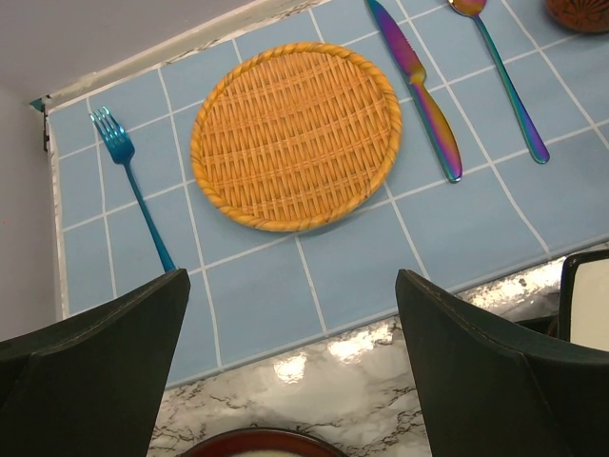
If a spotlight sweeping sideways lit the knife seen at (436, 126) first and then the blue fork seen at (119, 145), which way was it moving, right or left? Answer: left
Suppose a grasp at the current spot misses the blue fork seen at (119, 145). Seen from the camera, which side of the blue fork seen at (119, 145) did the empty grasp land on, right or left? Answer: right
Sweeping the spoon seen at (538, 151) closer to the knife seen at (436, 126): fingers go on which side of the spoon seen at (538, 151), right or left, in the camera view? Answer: right
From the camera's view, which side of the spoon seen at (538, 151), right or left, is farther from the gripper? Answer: right
